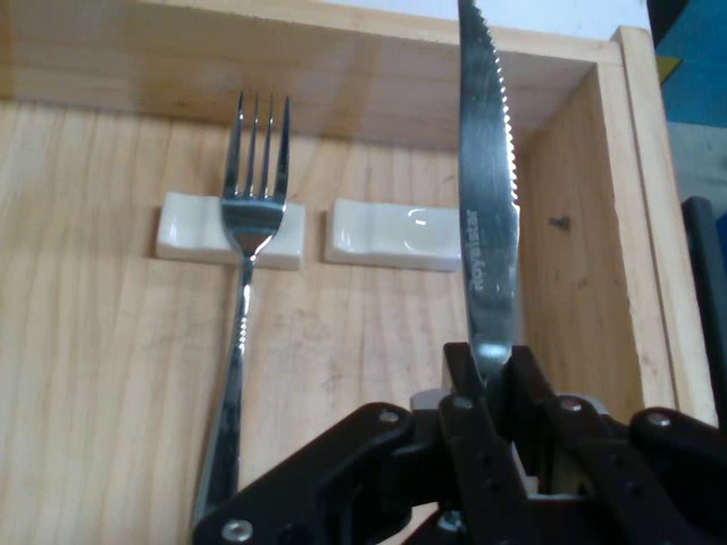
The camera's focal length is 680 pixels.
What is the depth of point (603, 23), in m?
0.50
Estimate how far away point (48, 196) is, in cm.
36.6
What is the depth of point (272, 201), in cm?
35.8
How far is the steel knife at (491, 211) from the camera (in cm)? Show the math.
Actual size ≈ 1.5 cm
Edges: (459, 211), (518, 211)
Apparent size = 518 − 459 = 59 px
Distance from the camera = focal length × actual size / apparent size = 680 × 1.5 / 59 = 17.3 cm
